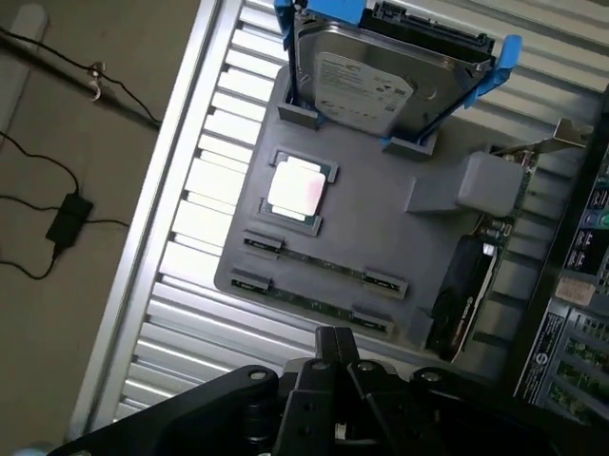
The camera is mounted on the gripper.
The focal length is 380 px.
When the silver labelled hard drive located at x=367, y=80 and the long thin green ram stick located at x=323, y=261 are compared by camera distance, the farther is the long thin green ram stick.
Looking through the camera, the grey plastic holder located at x=381, y=228 is about 33.0 cm away.
The camera sees the surface at x=72, y=194 at a depth of 115.9 cm.
The range offset of the surface at x=17, y=300 beyond the surface at x=559, y=124 is 98.6 cm.
